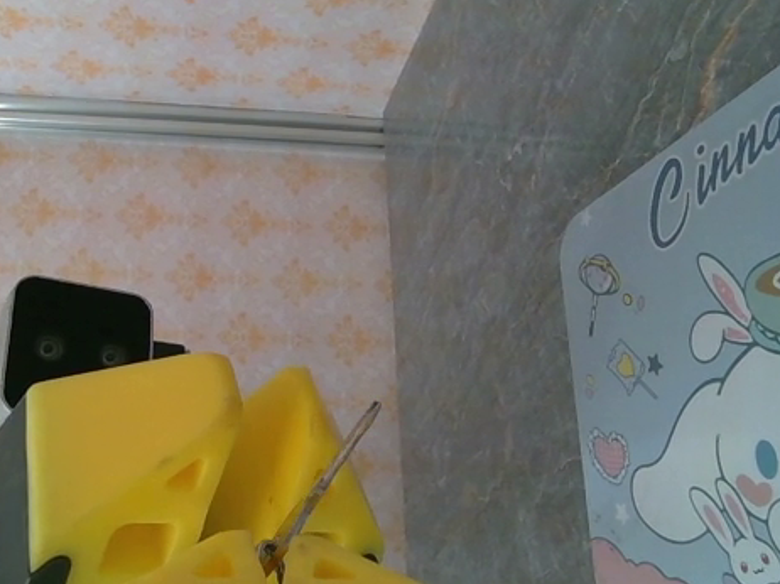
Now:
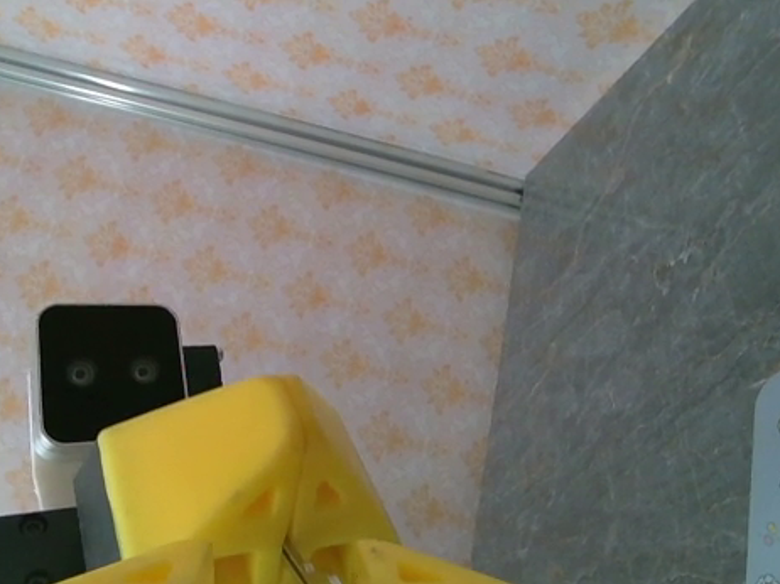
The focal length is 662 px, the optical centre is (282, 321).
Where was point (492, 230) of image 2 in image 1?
[364, 174]
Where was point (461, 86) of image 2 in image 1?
[293, 33]
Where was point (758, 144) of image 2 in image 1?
[556, 18]
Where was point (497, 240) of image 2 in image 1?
[371, 183]
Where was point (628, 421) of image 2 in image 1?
[502, 323]
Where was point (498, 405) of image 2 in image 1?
[399, 344]
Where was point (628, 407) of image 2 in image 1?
[500, 310]
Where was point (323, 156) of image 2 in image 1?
[179, 133]
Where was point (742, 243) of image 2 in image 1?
[560, 119]
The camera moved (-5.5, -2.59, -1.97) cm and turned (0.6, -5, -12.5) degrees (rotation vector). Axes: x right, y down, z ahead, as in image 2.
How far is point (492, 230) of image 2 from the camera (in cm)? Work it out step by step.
Same point in image 1: (364, 174)
Lens distortion: small
With the camera's turn undone = (364, 174) rotated by (-0.6, 5, 12.5) degrees = (453, 207)
Shift in x = 453 - 492 = -39 px
Pixels from centre = 453 - 282 = 171 px
Depth = (focal length * move right - pixels from centre * move ahead) / shift = (662 * (-5.5) - 171 * (-1.97)) / (-39) = (-3641 - (-336.87)) / (-39) = -3304.13 / (-39) = 84.7 cm
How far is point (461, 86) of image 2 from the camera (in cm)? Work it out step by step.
Same point in image 1: (293, 33)
Lens distortion: small
With the camera's turn undone = (293, 33) rotated by (-0.6, 5, 12.5) degrees = (412, 54)
Shift in x = 412 - 461 = -49 px
Pixels from centre = 412 - 282 = 130 px
Depth = (focal length * move right - pixels from centre * move ahead) / shift = (662 * (-5.5) - 130 * (-1.97)) / (-49) = (-3641 - (-256.1)) / (-49) = -3384.9 / (-49) = 69.1 cm
